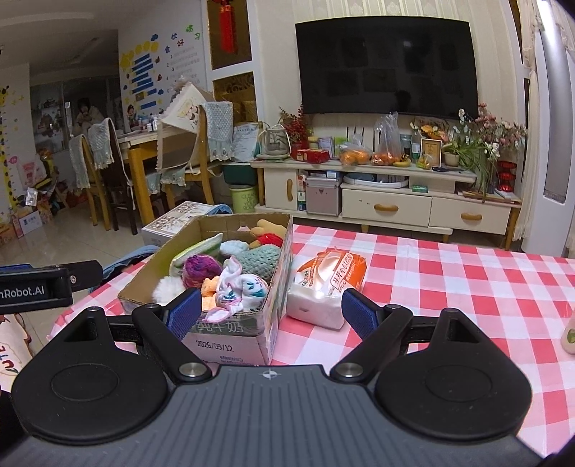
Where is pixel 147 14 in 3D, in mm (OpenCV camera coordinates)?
(-1331, -2221, 1900)

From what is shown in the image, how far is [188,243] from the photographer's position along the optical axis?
1.655ft

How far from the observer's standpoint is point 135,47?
212.8 centimetres

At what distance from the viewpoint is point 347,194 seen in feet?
4.885

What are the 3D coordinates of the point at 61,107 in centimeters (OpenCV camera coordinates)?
(-335.2, -185.5, 287.9)

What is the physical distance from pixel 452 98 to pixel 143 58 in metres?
2.796

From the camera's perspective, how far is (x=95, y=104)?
125.32 inches

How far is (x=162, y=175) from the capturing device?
1.825 m

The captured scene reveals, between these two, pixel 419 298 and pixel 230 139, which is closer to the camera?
pixel 419 298

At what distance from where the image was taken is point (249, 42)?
1.640m

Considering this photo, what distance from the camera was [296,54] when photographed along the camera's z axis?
1558 millimetres

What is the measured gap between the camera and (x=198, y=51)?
1.858 m

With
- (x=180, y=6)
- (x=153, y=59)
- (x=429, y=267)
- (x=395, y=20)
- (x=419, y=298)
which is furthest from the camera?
(x=153, y=59)

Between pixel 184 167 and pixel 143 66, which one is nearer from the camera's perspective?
pixel 184 167

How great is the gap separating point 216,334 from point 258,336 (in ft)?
0.162

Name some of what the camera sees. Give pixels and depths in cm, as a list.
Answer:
- tablecloth [449, 273]: 44.0 cm

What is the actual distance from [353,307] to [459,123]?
5.546ft

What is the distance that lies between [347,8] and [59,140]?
4.225 meters
